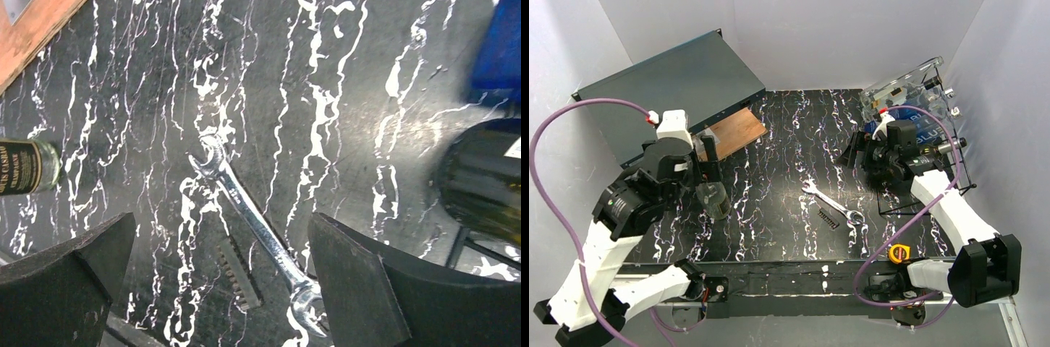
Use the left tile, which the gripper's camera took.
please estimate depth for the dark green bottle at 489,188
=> 17.1 cm
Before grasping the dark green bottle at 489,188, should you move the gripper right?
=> Yes
